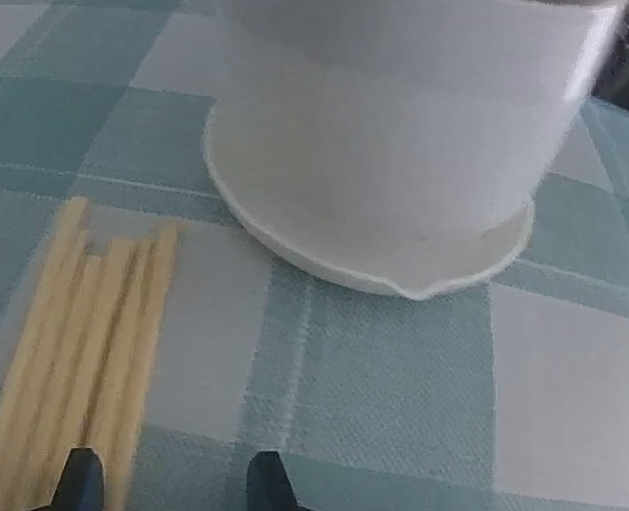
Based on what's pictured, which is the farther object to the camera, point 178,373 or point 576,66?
point 178,373

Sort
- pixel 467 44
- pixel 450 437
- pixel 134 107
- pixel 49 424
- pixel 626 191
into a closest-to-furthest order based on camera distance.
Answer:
pixel 467 44 < pixel 49 424 < pixel 450 437 < pixel 134 107 < pixel 626 191

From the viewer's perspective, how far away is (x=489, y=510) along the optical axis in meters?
0.13

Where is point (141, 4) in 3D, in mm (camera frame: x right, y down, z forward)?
(-86, -139, 266)

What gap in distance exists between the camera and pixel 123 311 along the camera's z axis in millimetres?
148

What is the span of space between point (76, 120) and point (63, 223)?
2.23 inches

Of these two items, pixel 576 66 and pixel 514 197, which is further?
pixel 514 197

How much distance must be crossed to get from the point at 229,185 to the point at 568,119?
10.1 centimetres

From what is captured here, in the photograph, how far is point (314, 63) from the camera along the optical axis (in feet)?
0.37

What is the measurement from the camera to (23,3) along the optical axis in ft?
0.85

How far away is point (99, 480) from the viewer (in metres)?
0.10

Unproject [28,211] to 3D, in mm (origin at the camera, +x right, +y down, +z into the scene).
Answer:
(-94, -17, 165)

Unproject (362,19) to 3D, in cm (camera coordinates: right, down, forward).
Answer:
(1.1, -4.5, 9.9)

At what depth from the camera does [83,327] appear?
0.14 m

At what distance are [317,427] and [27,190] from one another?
4.96 inches

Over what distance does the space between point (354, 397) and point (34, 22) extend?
9.70 inches

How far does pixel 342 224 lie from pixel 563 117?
6.6 cm

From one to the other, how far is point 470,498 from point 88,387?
0.349ft

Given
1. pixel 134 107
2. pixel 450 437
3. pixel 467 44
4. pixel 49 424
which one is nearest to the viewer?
pixel 467 44

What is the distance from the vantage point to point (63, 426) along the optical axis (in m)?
0.12

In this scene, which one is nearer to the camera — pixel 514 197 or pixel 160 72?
pixel 514 197

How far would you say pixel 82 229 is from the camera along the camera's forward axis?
16.4 cm

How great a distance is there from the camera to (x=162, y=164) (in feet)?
0.62
